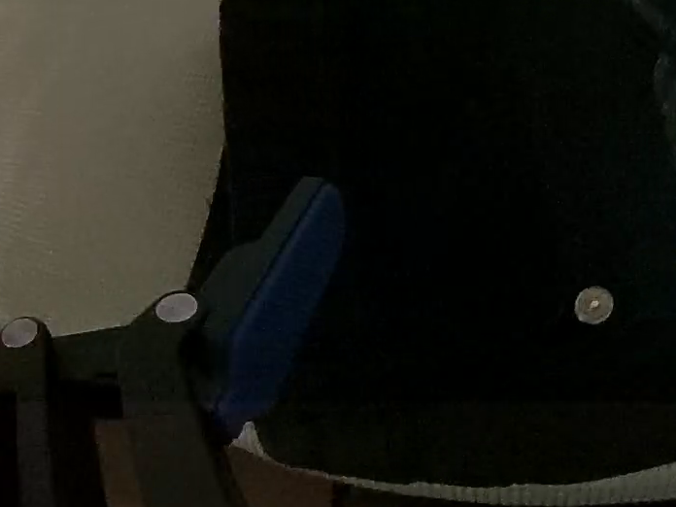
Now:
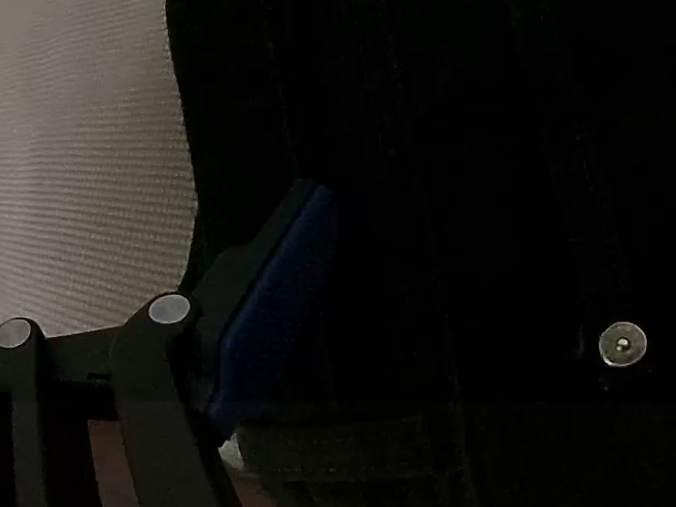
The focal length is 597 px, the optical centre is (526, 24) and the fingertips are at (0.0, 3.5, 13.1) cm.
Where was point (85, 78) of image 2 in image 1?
[90, 59]
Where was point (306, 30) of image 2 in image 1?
[347, 53]
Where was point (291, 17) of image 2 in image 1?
[335, 40]
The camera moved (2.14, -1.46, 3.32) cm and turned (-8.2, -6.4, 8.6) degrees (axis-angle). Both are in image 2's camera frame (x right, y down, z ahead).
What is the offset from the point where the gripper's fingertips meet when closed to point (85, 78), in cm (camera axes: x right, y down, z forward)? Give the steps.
Match in image 1: (90, 59)
Lens distortion: too large to triangulate
Depth ≈ 21.6 cm
Right of the camera ≈ -20.0 cm
Down from the camera ≈ 2.5 cm
From the fingertips = (right, down, depth) - fingertips = (-20.0, 2.5, 21.6) - (0.0, 3.5, 13.1) = (-20.0, -1.0, 8.5) cm
Between the fingers? no
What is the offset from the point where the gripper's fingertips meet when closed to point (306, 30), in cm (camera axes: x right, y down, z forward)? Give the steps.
Match in image 1: (347, 53)
Lens distortion: small
Corrected for the turn = (347, 53) rotated by (8.2, 6.4, -8.6) degrees = (417, -11)
Disparity in x = 417 - 306 = 111 px
Pixels from centre = 417 - 526 = -109 px
Depth = (focal length × move right - pixels from centre × move ahead) / disparity = (597 × 2.14 - (-109) × 3.32) / 111 = (1277.58 - (-361.88)) / 111 = 1639.46 / 111 = 14.8 cm
Right of the camera ≈ -5.7 cm
Down from the camera ≈ 0.2 cm
From the fingertips = (right, down, depth) - fingertips = (-5.7, 0.2, 14.8) - (0.0, 3.5, 13.1) = (-5.7, -3.3, 1.7) cm
Between the fingers? no
